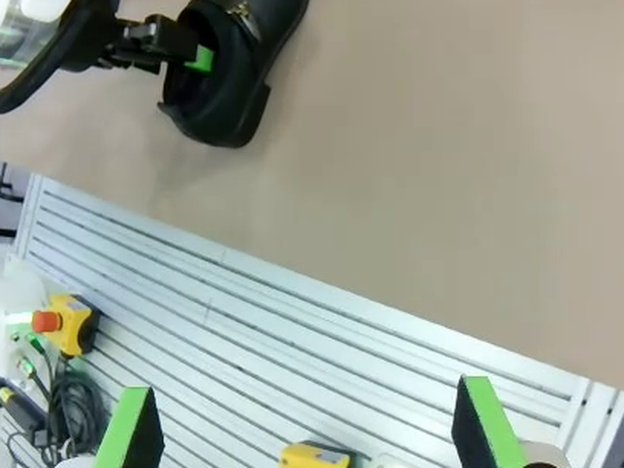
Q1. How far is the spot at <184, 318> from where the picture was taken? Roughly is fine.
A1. 0.77 meters

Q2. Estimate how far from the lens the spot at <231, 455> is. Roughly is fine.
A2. 0.71 meters

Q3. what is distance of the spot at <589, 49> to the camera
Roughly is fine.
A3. 0.40 meters

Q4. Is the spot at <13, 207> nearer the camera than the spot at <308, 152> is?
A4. No

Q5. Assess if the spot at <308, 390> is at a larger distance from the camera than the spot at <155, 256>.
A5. No

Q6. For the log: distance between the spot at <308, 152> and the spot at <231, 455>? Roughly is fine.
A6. 0.43 meters

